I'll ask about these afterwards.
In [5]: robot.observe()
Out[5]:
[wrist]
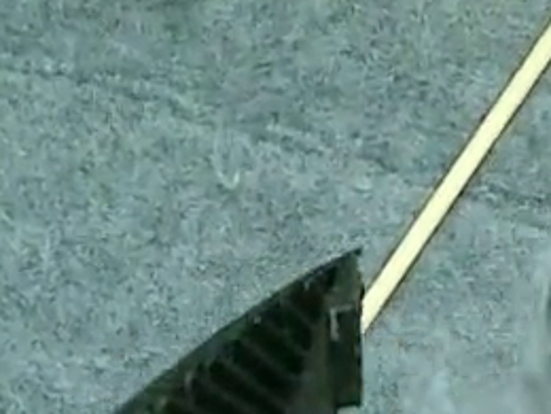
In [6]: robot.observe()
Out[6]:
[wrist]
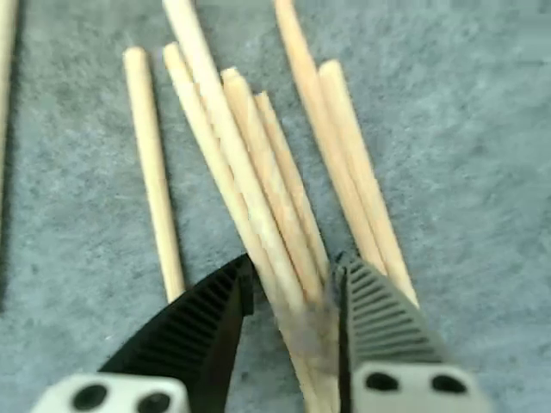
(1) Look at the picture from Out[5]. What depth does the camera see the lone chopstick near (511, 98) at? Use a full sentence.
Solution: The depth at the lone chopstick near (511, 98) is 247 millimetres.
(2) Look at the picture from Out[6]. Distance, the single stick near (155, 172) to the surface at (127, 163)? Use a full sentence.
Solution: Taking depth into account, the single stick near (155, 172) and the surface at (127, 163) are 8 millimetres apart.
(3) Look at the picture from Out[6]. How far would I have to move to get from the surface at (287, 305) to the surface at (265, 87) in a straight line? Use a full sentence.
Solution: A straight line from the surface at (287, 305) to the surface at (265, 87) would be 60 millimetres long.
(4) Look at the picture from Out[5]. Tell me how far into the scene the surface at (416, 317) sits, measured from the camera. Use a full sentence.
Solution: The surface at (416, 317) is at a depth of 259 millimetres.
